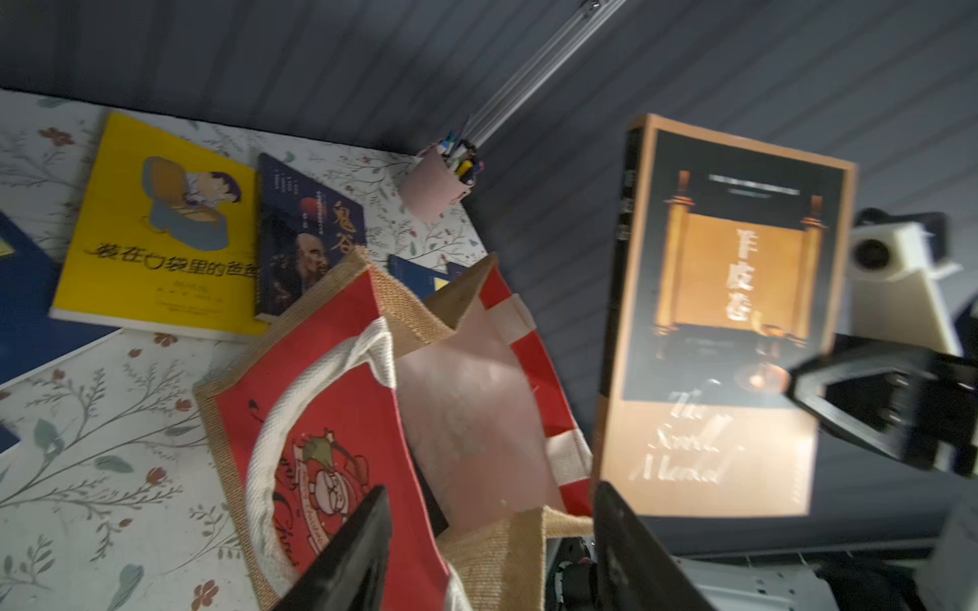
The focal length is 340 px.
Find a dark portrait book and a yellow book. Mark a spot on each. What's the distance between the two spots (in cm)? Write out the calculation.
Dark portrait book: at (310, 227), depth ~ 44.3 cm
Yellow book: at (161, 270), depth ~ 31.0 cm
Difference across the image ~ 9.3 cm
Depth difference = 44.3 - 31.0 = 13.3 cm
Straight-line distance = sqrt(difference across the image**2 + depth difference**2) = sqrt(9.3**2 + 13.3**2) = 16.2 cm
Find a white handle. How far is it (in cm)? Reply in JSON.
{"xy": [368, 349], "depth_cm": 19.1}
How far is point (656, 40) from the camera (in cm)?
59.4
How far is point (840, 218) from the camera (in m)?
0.20
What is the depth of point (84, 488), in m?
0.24
